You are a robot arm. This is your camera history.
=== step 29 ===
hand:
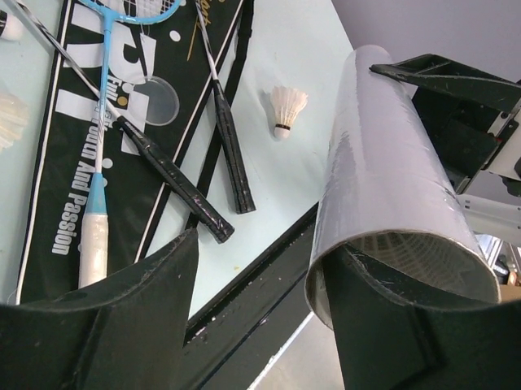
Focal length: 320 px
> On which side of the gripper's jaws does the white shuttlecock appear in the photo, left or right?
left
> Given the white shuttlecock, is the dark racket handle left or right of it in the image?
right
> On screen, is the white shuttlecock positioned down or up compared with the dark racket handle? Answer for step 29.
up
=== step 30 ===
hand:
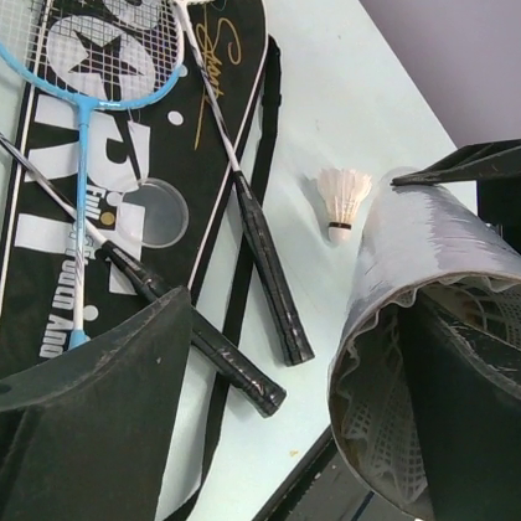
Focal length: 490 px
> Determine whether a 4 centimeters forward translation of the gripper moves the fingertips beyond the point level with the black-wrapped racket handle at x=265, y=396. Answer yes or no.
no
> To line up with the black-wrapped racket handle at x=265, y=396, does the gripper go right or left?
left
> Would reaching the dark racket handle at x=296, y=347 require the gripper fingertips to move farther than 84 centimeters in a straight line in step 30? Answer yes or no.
no
